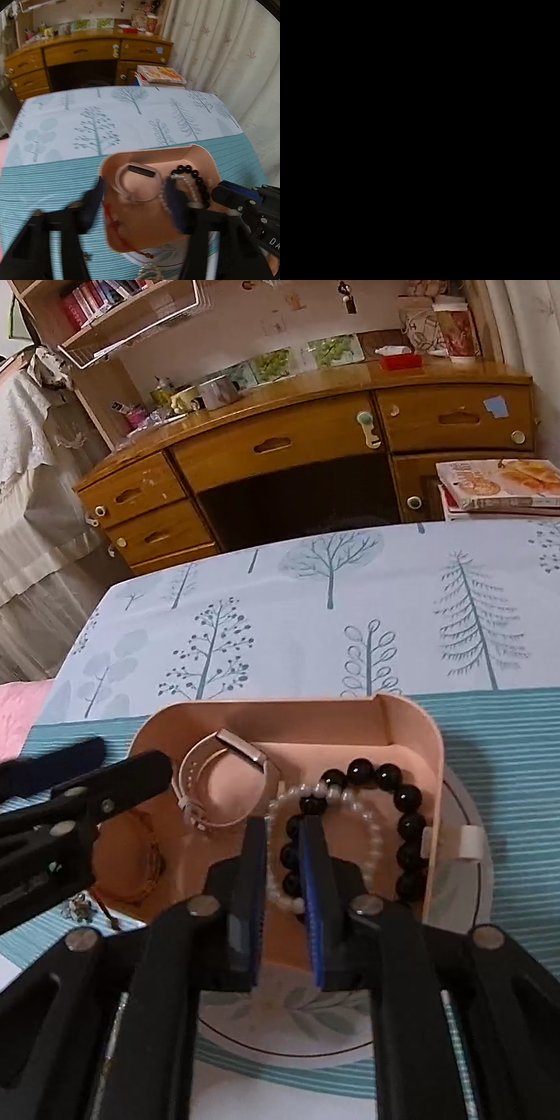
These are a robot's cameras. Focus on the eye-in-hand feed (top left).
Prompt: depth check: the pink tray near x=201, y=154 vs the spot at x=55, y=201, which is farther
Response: The pink tray near x=201, y=154.

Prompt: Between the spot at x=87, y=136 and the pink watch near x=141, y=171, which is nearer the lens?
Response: The pink watch near x=141, y=171.

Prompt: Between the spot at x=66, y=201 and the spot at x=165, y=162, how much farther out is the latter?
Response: Approx. 6.3 centimetres.

